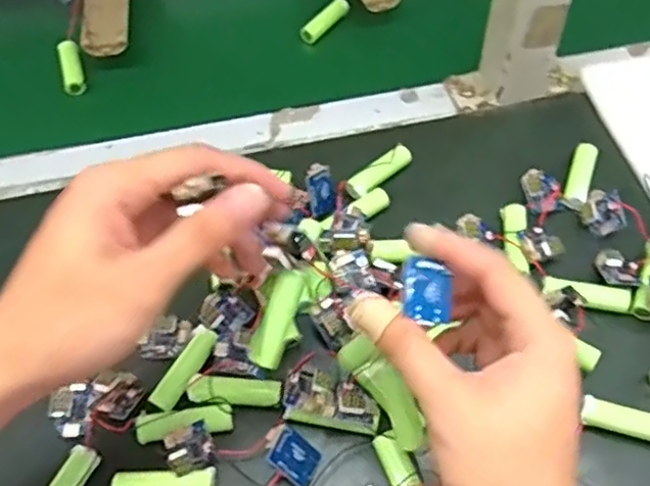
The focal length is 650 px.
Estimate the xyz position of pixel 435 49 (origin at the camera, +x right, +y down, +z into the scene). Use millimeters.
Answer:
(129, -225, 746)

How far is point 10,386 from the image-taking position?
24.6cm

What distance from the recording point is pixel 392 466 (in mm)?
337

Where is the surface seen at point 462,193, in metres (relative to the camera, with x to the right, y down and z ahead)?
(0.093, -0.034, 0.438)

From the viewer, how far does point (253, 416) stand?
0.363m

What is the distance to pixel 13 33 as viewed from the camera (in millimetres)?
994

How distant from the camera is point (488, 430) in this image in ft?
0.842

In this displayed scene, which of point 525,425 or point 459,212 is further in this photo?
point 459,212

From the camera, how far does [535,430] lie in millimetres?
251

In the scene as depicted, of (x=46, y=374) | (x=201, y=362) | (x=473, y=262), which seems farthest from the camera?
(x=201, y=362)

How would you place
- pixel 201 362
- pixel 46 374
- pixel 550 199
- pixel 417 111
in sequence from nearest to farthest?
pixel 46 374, pixel 201 362, pixel 550 199, pixel 417 111

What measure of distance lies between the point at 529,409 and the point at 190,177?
16.4 cm

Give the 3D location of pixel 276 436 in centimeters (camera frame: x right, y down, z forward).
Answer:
(-2.4, 9.8, 33.6)

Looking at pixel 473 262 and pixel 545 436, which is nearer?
pixel 545 436

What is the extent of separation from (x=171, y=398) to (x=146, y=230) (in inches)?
5.13

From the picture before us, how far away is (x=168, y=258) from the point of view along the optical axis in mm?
254

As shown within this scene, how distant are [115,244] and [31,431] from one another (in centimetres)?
16.7

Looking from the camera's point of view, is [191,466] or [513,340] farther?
[191,466]

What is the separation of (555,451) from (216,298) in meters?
0.219

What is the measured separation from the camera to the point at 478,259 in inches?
10.89

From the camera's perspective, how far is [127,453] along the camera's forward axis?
1.147ft

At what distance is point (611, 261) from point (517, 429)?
0.181m

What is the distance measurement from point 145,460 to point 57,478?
0.043 metres
